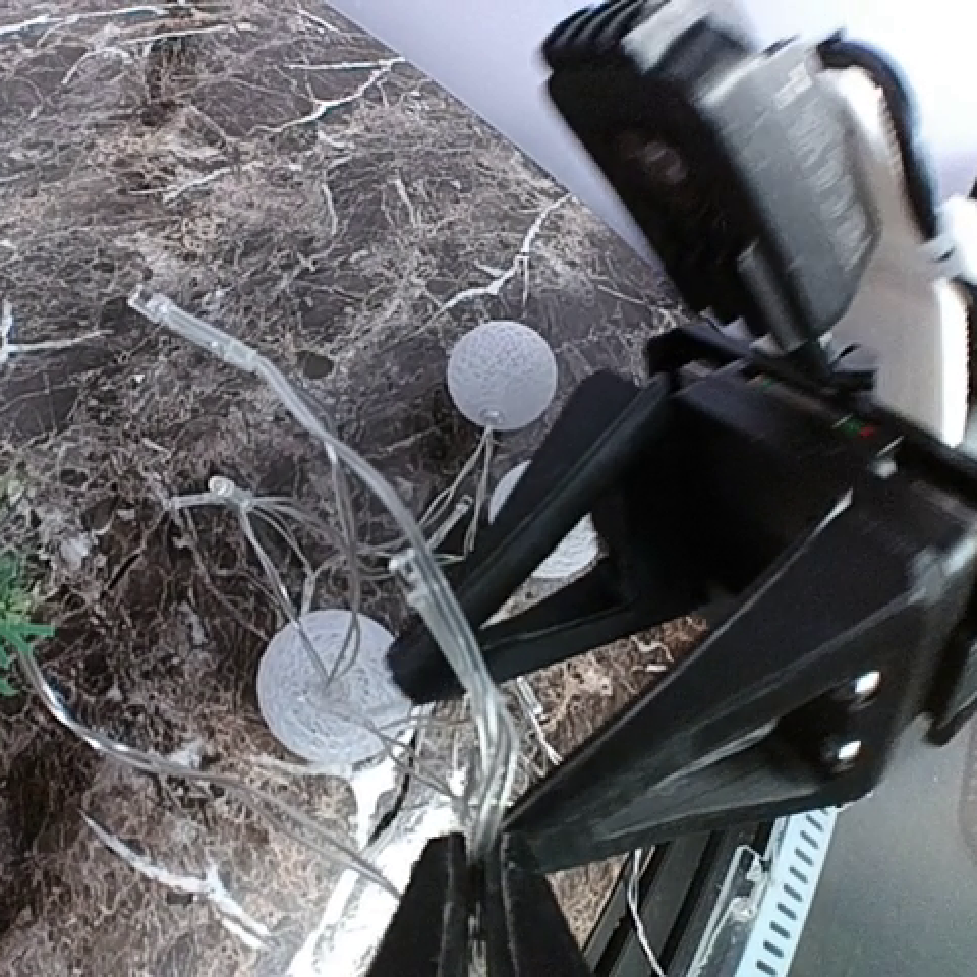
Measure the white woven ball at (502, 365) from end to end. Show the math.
Actual size ≈ 5.0 cm
Opposite edges: (502, 322), (502, 430)
Apparent size = 430 - 322 = 108 px
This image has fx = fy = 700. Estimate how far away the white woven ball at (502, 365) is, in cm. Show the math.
Depth = focal length * actual size / apparent size = 700 * 5.0 / 108 = 32.4 cm
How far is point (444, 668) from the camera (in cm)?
14.0
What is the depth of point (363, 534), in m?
0.276
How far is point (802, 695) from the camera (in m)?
0.093
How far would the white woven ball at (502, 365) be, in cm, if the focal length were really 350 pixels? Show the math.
Depth = focal length * actual size / apparent size = 350 * 5.0 / 108 = 16.2 cm
